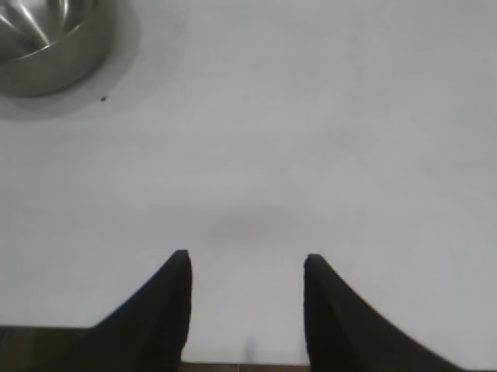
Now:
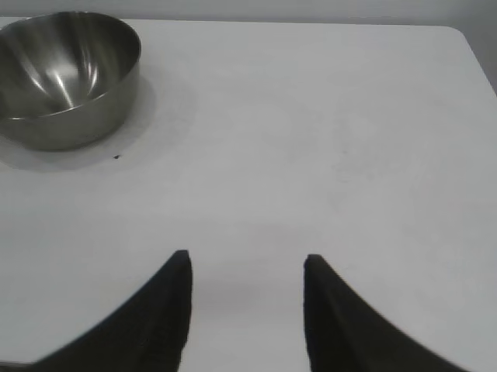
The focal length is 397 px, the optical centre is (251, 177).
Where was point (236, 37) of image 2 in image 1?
out of view
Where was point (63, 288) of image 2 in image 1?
[67, 247]
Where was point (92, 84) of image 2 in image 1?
[65, 11]
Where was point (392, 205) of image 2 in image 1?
[410, 135]
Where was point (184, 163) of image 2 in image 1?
[178, 100]
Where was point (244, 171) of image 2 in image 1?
[245, 106]
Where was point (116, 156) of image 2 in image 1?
[103, 99]
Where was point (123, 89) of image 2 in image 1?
[98, 19]
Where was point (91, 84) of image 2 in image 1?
[63, 11]
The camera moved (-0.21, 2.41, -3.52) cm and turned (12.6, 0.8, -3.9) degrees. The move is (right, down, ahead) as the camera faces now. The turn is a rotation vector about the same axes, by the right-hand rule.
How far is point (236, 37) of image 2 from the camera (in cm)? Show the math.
Match in image 1: out of view, so can't triangulate
Depth by eye ~ 63.6 cm
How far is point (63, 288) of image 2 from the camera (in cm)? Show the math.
Match in image 1: (67, 247)
Lens distortion: small
With the camera's turn undone = (67, 247) rotated by (-12.6, -0.8, 3.9) degrees = (41, 329)
Shift in y = 329 - 288 = 41 px
Pixels from centre = 329 - 177 = 152 px
Depth = (focal length * move down - pixels from centre * move ahead) / shift = (397 * 2.41 - 152 * (-3.52)) / 41 = (956.77 - (-535.04)) / 41 = 1491.81 / 41 = 36.4 cm
